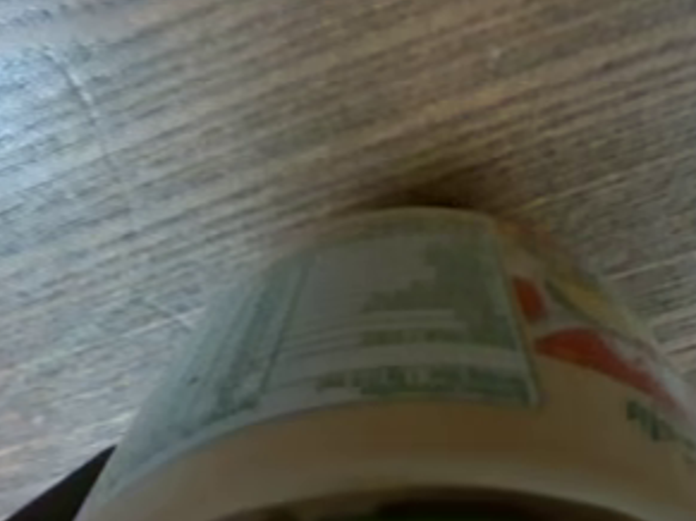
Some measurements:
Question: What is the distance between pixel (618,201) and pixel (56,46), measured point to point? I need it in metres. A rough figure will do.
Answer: Looks like 0.09 m.

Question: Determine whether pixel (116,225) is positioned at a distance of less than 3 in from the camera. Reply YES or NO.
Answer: NO

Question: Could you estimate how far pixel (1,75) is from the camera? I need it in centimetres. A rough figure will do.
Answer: Somewhere near 12 cm.

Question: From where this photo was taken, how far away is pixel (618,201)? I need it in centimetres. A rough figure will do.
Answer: 11 cm, roughly.

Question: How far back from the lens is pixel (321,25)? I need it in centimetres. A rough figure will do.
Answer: The depth is 11 cm.

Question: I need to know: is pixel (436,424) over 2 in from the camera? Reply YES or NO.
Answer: YES

